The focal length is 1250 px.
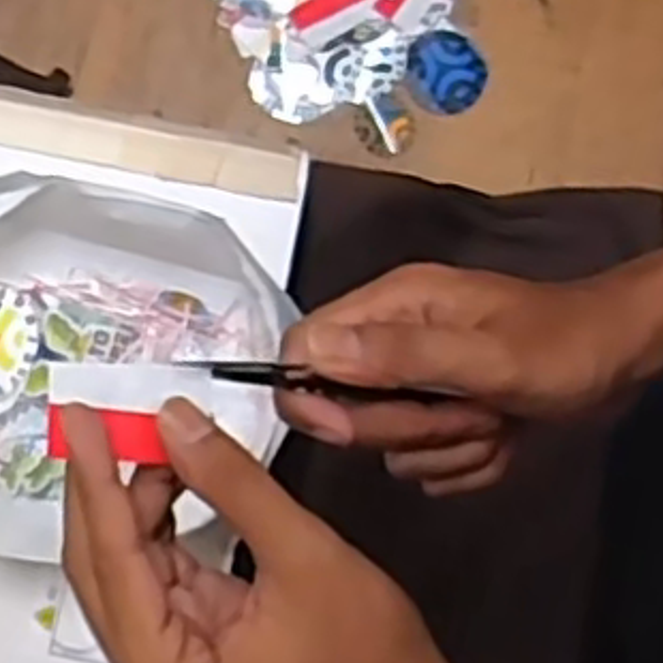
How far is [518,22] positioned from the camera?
80.2 cm

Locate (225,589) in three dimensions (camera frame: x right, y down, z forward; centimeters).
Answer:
(-3.5, 8.6, 42.7)

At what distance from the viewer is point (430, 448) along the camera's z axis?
44.6cm

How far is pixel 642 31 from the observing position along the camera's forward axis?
808 mm

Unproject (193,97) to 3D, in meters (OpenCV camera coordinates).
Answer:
(-0.088, -0.149, 0.785)

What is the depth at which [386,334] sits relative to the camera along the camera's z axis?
1.374 ft

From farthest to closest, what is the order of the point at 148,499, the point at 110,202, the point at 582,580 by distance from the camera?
the point at 582,580
the point at 110,202
the point at 148,499

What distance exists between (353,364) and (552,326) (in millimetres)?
73

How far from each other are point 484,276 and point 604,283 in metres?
0.047

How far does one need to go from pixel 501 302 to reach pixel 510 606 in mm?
355

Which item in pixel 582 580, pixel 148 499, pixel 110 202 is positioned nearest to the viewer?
pixel 148 499

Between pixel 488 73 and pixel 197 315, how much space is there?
30.7cm

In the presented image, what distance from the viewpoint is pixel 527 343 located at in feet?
1.389

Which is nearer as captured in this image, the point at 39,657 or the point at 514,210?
the point at 39,657

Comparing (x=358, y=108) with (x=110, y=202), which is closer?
(x=110, y=202)

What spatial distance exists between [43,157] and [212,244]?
104 mm

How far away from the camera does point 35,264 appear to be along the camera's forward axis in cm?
58.6

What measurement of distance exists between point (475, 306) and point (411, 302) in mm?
22

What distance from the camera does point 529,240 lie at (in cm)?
76.8

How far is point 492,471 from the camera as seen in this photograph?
46.2 cm

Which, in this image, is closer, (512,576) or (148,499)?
(148,499)

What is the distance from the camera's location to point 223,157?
0.610m

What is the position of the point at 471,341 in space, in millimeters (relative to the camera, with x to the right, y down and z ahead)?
(47, 3, 421)
